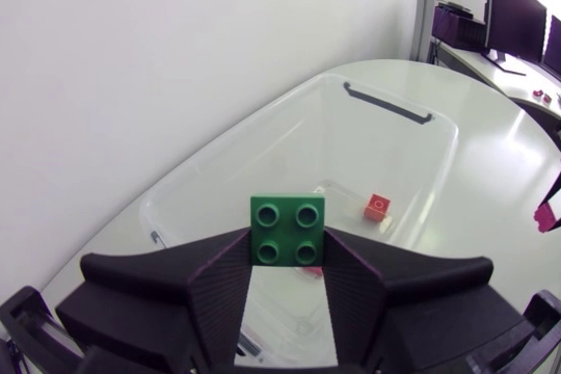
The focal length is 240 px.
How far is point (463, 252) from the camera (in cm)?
27.1
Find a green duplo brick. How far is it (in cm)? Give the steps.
Position in the image: (288, 229)
Edges: (250, 229), (323, 229)
Apparent span = 323 - 250 = 73 px
Physical span ~ 3.2 cm
Distance from the camera = focal length * physical span / apparent span = 240 * 3.2 / 73 = 10.5 cm
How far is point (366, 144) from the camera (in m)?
0.318
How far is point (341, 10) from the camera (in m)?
0.645
